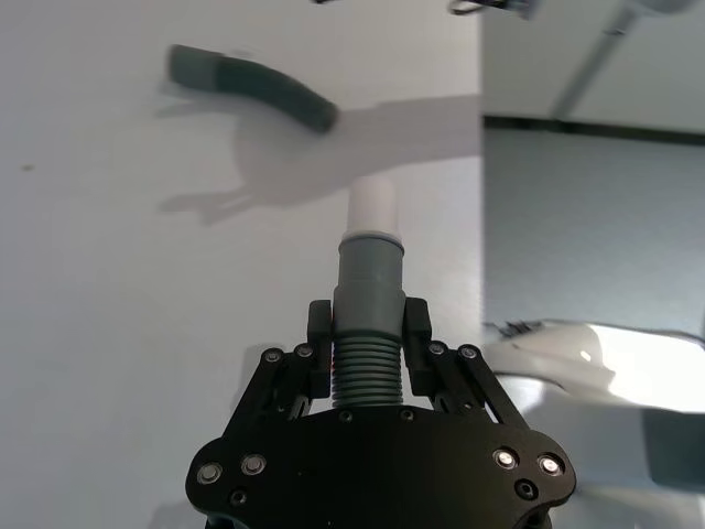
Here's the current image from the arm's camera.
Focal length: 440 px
est. distance point (669, 150) to point (247, 362) (m): 1.468
depth order point (247, 362) vs point (690, 161) - farther: point (690, 161)
point (31, 72) camera range (m): 0.322
closer to camera (point (22, 344) vs point (595, 233)): point (22, 344)
point (690, 161) distance from point (595, 233) (m): 0.436
depth of point (631, 185) (m): 1.193
point (669, 150) camera distance (m): 1.257
